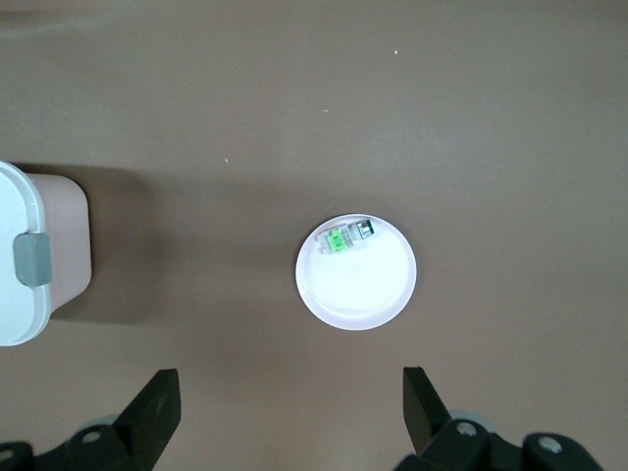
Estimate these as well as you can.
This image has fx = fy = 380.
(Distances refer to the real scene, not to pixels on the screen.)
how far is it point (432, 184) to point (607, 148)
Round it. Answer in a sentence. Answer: The vector from point (432, 184) to point (607, 148) has a length of 26 cm.
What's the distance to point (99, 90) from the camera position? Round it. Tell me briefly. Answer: Point (99, 90) sits 57 cm from the camera.
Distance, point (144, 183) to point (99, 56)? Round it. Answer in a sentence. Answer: A string stretched from point (144, 183) to point (99, 56) would measure 20 cm.
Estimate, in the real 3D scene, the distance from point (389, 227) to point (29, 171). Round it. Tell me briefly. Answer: Straight-line distance, point (389, 227) to point (29, 171): 57 cm.
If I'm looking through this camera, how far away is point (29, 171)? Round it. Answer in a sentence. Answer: Seen from the camera, point (29, 171) lies at a depth of 60 cm.
